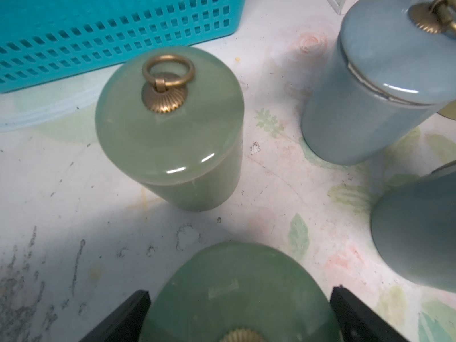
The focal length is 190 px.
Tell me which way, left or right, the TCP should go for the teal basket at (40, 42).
Left.
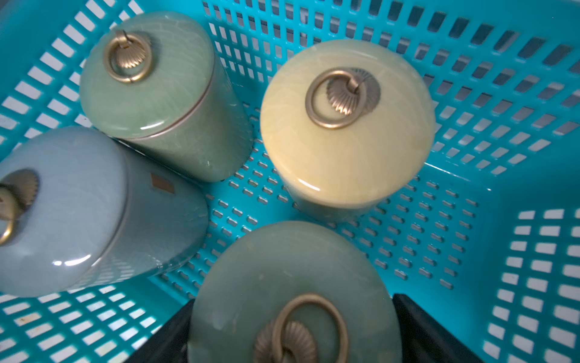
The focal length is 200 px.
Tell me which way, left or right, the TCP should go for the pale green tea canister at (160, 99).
Left.
